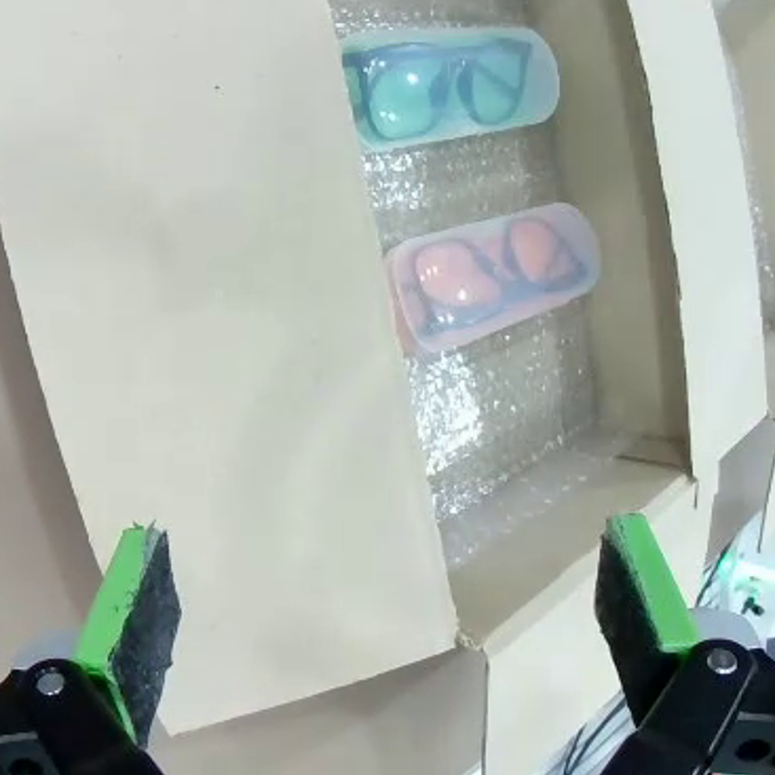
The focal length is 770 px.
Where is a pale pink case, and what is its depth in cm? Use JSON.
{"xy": [493, 277], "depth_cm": 40.0}
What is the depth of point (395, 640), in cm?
28.6
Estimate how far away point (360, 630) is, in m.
0.279
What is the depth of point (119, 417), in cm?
24.2
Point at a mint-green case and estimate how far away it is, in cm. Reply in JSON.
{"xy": [450, 87], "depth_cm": 37.3}
